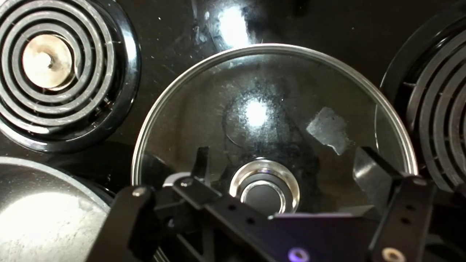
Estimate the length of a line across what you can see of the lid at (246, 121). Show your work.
True size: about 24.0 cm
Edge pixels: (155, 102), (414, 158)
Apparent size = sqrt((414 - 155)^2 + (158 - 102)^2) = 265 px
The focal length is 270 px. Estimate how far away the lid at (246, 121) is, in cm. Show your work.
Distance from the camera = focal length * true size / apparent size = 270 * 24.0 / 265 = 24.5 cm
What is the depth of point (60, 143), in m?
0.281
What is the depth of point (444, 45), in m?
0.233
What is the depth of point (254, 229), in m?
0.081
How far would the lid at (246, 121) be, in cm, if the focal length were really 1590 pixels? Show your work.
Distance from the camera = focal length * true size / apparent size = 1590 * 24.0 / 265 = 144.0 cm
